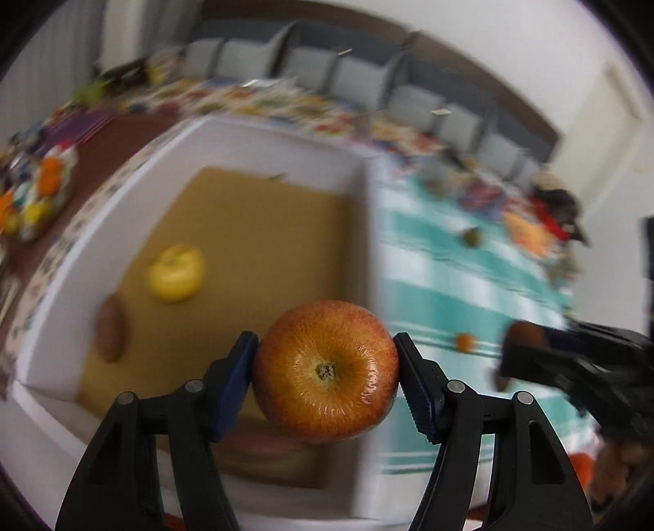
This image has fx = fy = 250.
Operator: I'd like the distance from the camera to point [132, 369].
Robot: 0.195 m
Operator: From where this photo was taken, how far away is point [446, 410]?
Robot: 0.068 m
Operator: What's the length of the vector from point [132, 369] to point [390, 442]?
Robot: 0.296 m
Operator: Is point [302, 359] nearer than 0.04 m to the camera or not? (yes/no)
Robot: no
Operator: How much further away from here is point [471, 160] than point [475, 221]?
Robot: 0.596 m
Operator: please estimate depth for point [318, 137]
Robot: 0.373 m
Operator: For this image, is point [390, 442] less than 0.5 m away from the camera? (yes/no)
Robot: yes
Operator: Could you tell me how far apart point [302, 359] and point [471, 160] really are?
Robot: 1.534 m
